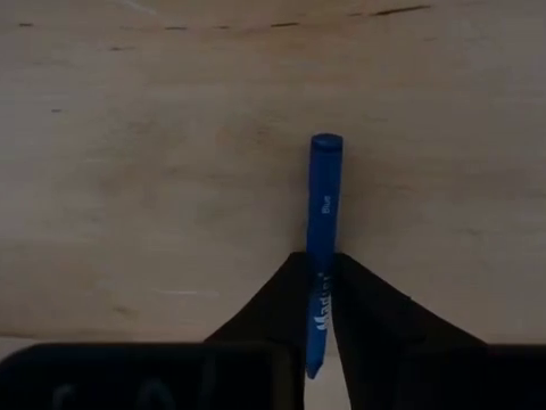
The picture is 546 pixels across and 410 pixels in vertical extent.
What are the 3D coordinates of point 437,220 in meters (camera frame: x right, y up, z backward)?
(0.045, -0.004, -0.099)

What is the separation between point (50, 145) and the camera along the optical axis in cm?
9.8

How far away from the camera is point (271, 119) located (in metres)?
0.09

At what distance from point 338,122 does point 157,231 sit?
6.0 cm

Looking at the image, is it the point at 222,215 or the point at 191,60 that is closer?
the point at 191,60

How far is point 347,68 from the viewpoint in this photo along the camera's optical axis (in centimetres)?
8.1

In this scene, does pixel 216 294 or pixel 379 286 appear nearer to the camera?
pixel 379 286

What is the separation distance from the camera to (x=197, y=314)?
0.12 meters

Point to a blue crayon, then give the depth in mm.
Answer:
(323, 195), 90 mm

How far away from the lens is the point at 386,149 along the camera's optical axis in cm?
9.0

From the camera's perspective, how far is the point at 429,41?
0.252 feet

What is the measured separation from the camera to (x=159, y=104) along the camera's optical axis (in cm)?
9.0

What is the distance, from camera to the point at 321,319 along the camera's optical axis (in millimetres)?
104

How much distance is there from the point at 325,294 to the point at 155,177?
0.06m

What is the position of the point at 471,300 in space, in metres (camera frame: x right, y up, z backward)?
(0.062, -0.030, -0.112)

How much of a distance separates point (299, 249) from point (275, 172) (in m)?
0.03

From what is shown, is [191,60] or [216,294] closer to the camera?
[191,60]
